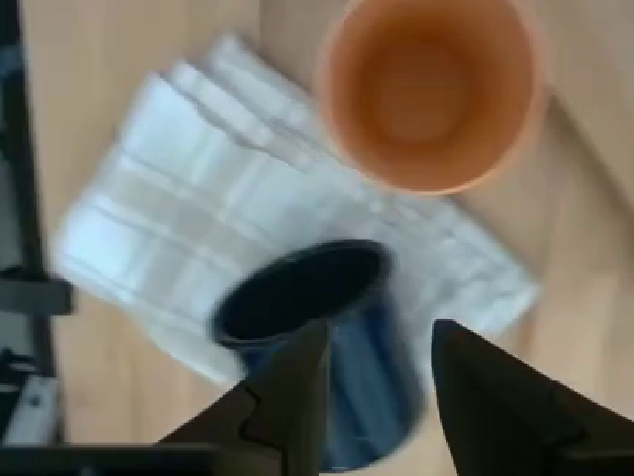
### When you look at this photo, can you tell me which of the two, pixel <442, 464> or pixel <501, 61>, is positioned farther away from the camera that took it?
Pixel <442, 464>.

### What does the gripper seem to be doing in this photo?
It seems to be reaching to pick up a dark blue mug.

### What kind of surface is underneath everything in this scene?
A light wood-coloured surface

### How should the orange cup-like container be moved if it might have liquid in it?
Slowly, keeping it upright

### Can you tell me whether the dark navy mug @ <368, 377> or pixel <37, 169> is closer to the camera?
The dark navy mug @ <368, 377>.

### is pixel <571, 64> closer than 40cm to the camera
Reply YES or NO.
YES.

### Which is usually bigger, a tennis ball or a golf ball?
A tennis ball

### From the camera's point of view, is pixel <183, 464> or pixel <309, 148> farther away?
Pixel <309, 148>.

